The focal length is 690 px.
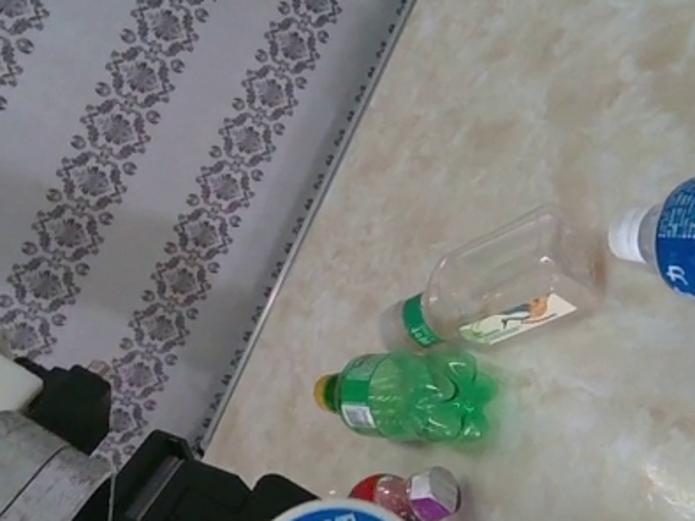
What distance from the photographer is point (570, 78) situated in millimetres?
529

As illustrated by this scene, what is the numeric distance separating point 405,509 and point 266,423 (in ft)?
0.884

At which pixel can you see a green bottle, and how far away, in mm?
(412, 398), 446 mm

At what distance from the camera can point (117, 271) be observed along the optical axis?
2.515 ft

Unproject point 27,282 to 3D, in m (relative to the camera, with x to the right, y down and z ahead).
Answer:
(-0.331, 0.024, 0.723)

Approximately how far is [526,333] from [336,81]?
0.493 m

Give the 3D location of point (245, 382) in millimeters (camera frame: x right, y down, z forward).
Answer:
(-109, 132, 738)

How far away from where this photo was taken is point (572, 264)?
1.360ft

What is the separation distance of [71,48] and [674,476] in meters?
0.657

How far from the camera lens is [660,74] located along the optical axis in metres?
0.463

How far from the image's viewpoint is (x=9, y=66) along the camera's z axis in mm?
686

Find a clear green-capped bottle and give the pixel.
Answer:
(491, 296)

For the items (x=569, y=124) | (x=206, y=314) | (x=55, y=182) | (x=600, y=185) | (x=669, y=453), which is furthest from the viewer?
(x=206, y=314)

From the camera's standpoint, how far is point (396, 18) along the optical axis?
2.882ft

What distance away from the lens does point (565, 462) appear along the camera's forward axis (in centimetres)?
39.3

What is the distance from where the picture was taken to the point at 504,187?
1.770 ft

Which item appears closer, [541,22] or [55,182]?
[541,22]

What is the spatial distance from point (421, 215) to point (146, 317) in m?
0.358
